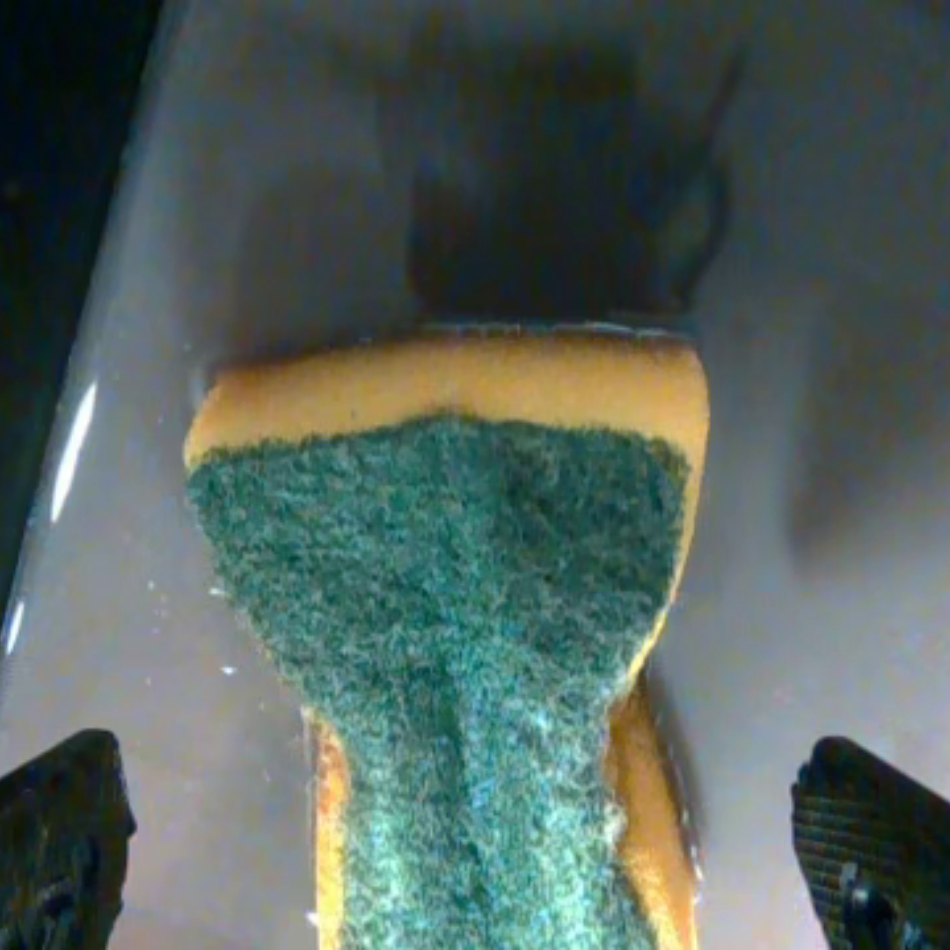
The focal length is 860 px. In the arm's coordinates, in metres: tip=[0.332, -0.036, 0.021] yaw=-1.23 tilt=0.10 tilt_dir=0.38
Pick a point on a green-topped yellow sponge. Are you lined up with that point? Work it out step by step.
Green-topped yellow sponge: pixel (444, 608)
Spot straight below the gripper: (453, 778)
Error right in the image: about -0.001 m
Error up in the image: about 0.021 m
Image right, in the arm's axes = (cos(yaw), sin(yaw)) = (cos(-1.23), sin(-1.23)) = (0.334, -0.942)
Image up, in the arm's axes = (-sin(yaw), cos(yaw)) = (0.942, 0.334)
Move = error right * image right + error up * image up = -0.001 * (0.334, -0.942) + 0.021 * (0.942, 0.334) = (0.019, 0.008) m
New position = tip + move = (0.332, -0.036) + (0.019, 0.008) = (0.351, -0.028) m
Length of the move = sqrt(0.019^2 + 0.008^2) = 0.021 m
Lined up (within 0.02 m)? 0.021 >= 0.02, so no
